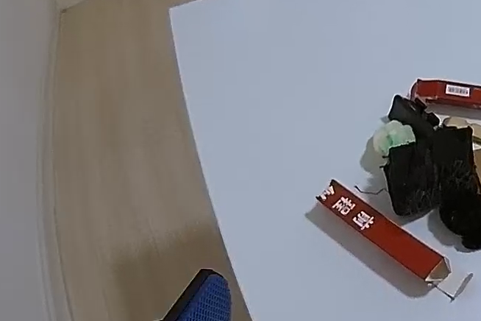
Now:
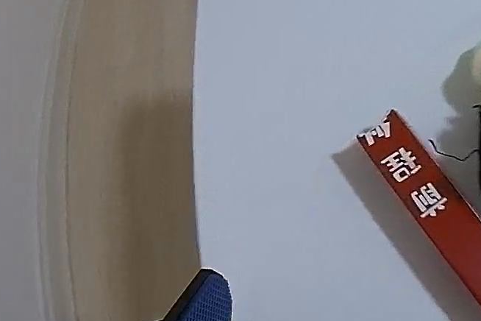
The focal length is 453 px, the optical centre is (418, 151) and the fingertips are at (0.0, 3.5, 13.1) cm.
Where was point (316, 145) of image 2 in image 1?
[292, 209]
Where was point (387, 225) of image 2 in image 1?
[345, 243]
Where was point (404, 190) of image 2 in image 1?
[349, 218]
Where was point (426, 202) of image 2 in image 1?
[362, 222]
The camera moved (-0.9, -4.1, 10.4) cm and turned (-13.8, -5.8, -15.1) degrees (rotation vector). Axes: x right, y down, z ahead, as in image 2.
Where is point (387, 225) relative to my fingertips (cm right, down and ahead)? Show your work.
Match in image 1: (345, 243)
Lens distortion: small
With the camera's turn undone = (345, 243) rotated by (13.8, 5.8, 15.1) degrees = (385, 118)
Disparity in y = 118 - 225 = -107 px
Pixels from centre = 118 - 151 = -33 px
Depth = (focal length * move down - pixels from centre * move ahead) / disparity = (453 * (-4.1) - (-33) * 10.4) / (-107) = (-1857.3 - (-343.2)) / (-107) = -1514.1 / (-107) = 14.2 cm
Right of the camera = (x - centre x) * depth / focal length = (387 - 418) * 14.2 / 453 = -1.0 cm
Down from the camera = (y - centre y) * depth / focal length = (225 - 151) * 14.2 / 453 = 2.3 cm
From the fingertips = (right, down, depth) - fingertips = (-1.0, 2.3, 14.2) - (0.0, 3.5, 13.1) = (-1.0, -1.2, 1.1) cm
Would closing now pinch that exact spot? maybe
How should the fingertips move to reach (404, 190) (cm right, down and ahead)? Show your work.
Match in image 1: (349, 218)
Lens distortion: small
With the camera's turn undone = (349, 218) rotated by (13.8, 5.8, 15.1) degrees = (395, 95)
Disparity in y = 95 - 190 = -95 px
Pixels from centre = 95 - 151 = -56 px
Depth = (focal length * move down - pixels from centre * move ahead) / disparity = (453 * (-4.1) - (-56) * 10.4) / (-95) = (-1857.3 - (-582.4)) / (-95) = -1274.9 / (-95) = 13.4 cm
Right of the camera = (x - centre x) * depth / focal length = (404 - 418) * 13.4 / 453 = -0.4 cm
Down from the camera = (y - centre y) * depth / focal length = (190 - 151) * 13.4 / 453 = 1.2 cm
From the fingertips = (right, down, depth) - fingertips = (-0.4, 1.2, 13.4) - (0.0, 3.5, 13.1) = (-0.4, -2.3, 0.3) cm
Would closing now pinch that exact spot? no
